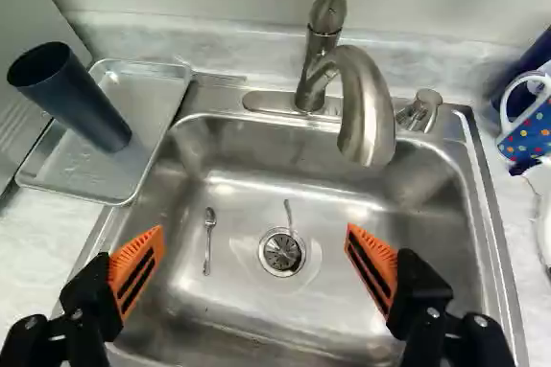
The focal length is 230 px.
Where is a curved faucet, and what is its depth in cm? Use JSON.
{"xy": [370, 107], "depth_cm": 20.1}
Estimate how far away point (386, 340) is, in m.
0.442
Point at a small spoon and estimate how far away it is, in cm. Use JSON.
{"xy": [208, 235], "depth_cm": 56.5}
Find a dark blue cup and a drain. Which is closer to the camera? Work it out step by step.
Dark blue cup: pixel (90, 111), depth ≈ 35.0 cm
Drain: pixel (282, 252), depth ≈ 54.8 cm
Comparison: 35.0 < 54.8
Closer: dark blue cup
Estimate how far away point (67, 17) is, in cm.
48.0
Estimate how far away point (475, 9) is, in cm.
34.6
